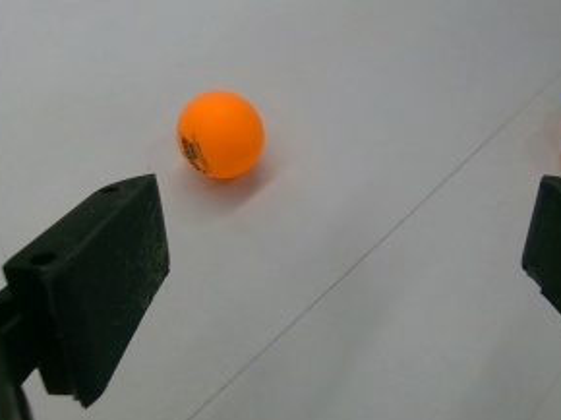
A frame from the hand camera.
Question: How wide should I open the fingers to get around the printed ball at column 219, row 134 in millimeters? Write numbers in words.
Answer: thirty-nine millimetres

